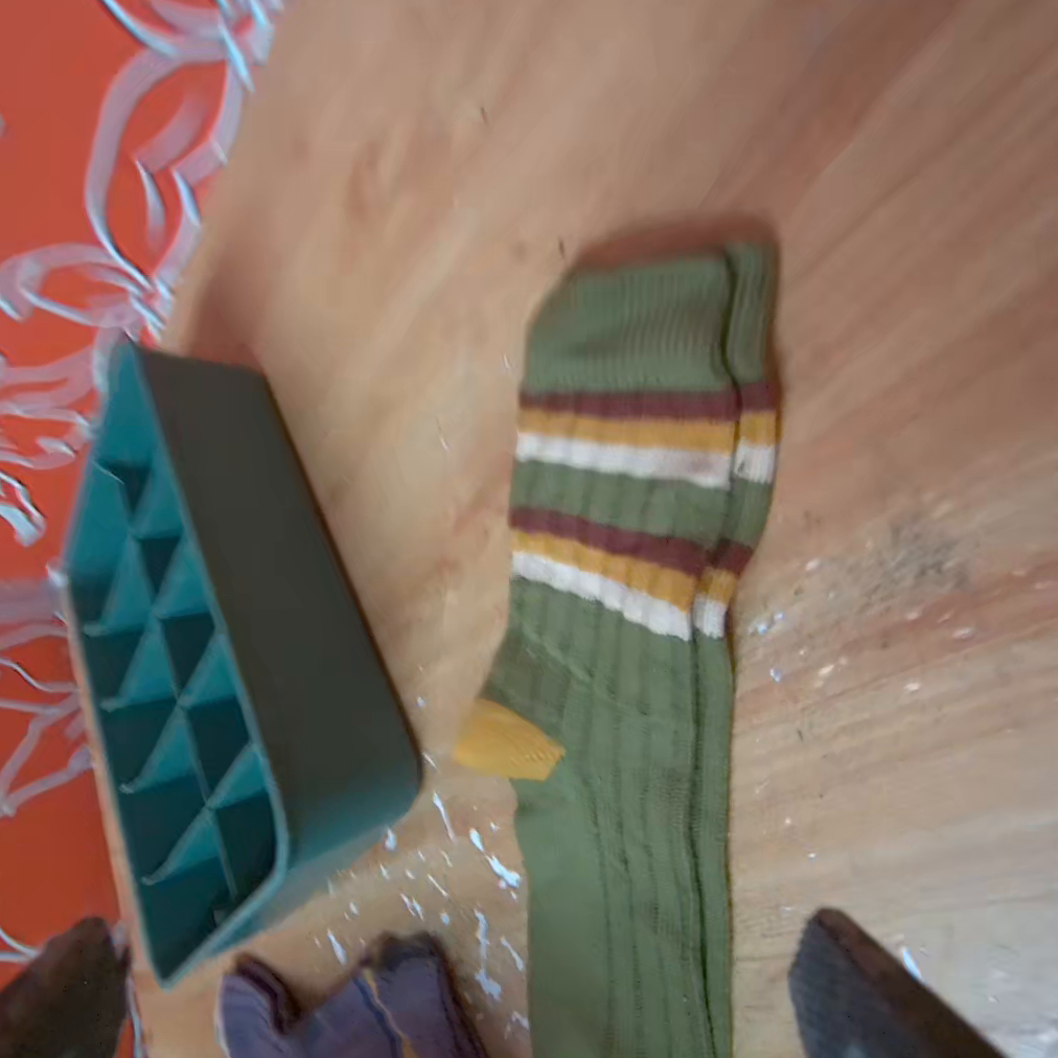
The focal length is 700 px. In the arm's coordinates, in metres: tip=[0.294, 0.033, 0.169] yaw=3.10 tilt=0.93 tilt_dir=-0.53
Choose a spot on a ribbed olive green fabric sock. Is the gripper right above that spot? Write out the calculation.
Ribbed olive green fabric sock: at (585, 709)
Going straight down, the gripper lands at: (881, 711)
Gap right in the picture: about -0.097 m
Gap up in the picture: about -0.020 m
Picture right, in the arm's axes = (cos(yaw), sin(yaw)) = (cos(3.10), sin(3.10)) = (-0.999, 0.042)
Picture up, in the arm's axes = (-sin(yaw), cos(yaw)) = (-0.042, -0.999)
Move = gap right * picture right + gap up * picture up = -0.097 * (-0.999, 0.042) + (-0.020) * (-0.042, -0.999) = (0.098, 0.016) m
Goal = tip + move = (0.294, 0.033) + (0.098, 0.016) = (0.392, 0.049) m
Distance to move = sqrt(0.098^2 + 0.016^2) = 0.099 m
Lined up (within 0.02 m)? 0.099 >= 0.02, so no
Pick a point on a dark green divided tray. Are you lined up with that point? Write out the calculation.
Dark green divided tray: at (196, 496)
Going straight down, the gripper lands at: (881, 711)
Gap right in the picture: about -0.295 m
Gap up in the picture: about 0.053 m
Picture right, in the arm's axes = (cos(yaw), sin(yaw)) = (cos(3.10), sin(3.10)) = (-0.999, 0.042)
Picture up, in the arm's axes = (-sin(yaw), cos(yaw)) = (-0.042, -0.999)
Move = gap right * picture right + gap up * picture up = -0.295 * (-0.999, 0.042) + 0.053 * (-0.042, -0.999) = (0.292, -0.065) m
Goal = tip + move = (0.294, 0.033) + (0.292, -0.065) = (0.586, -0.032) m
Distance to move = sqrt(0.292^2 + (-0.065)^2) = 0.299 m
Lined up (within 0.02 m)? 0.299 >= 0.02, so no
